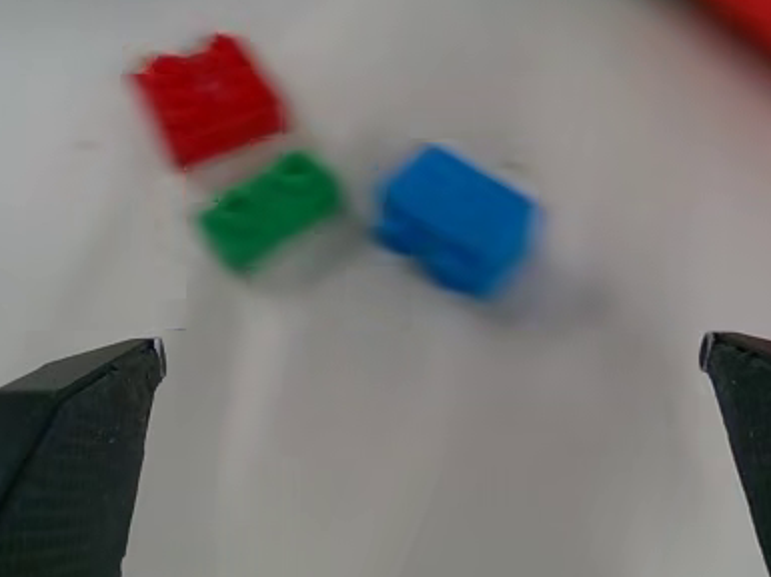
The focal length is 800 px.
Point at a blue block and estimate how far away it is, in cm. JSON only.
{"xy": [447, 217], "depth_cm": 17.2}
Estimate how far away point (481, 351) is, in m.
0.175
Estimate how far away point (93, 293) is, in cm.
18.9
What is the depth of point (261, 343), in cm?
17.9
